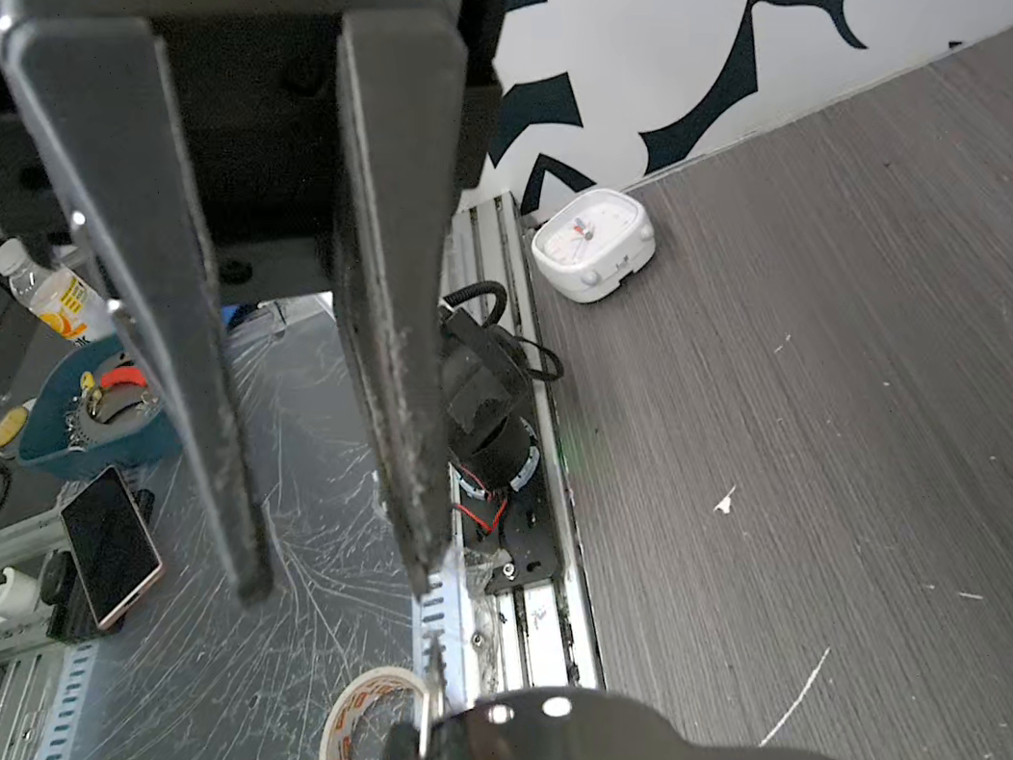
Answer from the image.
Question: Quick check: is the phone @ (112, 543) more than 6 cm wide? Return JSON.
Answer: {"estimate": true}

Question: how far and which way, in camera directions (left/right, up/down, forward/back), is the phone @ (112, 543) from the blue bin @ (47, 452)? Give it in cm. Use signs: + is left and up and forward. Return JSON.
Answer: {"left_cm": -13.3, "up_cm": -7.3, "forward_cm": -12.0}

